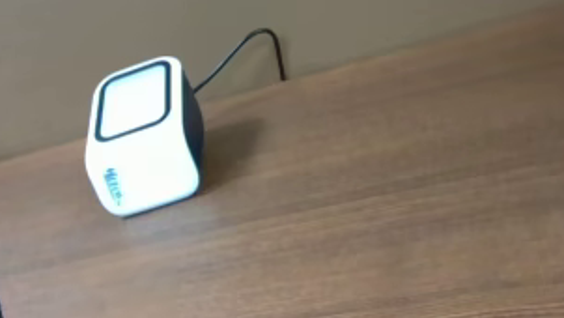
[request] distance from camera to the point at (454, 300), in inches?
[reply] 13.0 inches
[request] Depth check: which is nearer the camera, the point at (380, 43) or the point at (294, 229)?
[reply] the point at (294, 229)
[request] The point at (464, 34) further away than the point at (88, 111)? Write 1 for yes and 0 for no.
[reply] 0
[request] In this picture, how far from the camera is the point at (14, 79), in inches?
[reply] 26.9 inches
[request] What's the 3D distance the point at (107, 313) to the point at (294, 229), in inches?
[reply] 5.5 inches
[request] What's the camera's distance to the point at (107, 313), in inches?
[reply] 16.8 inches
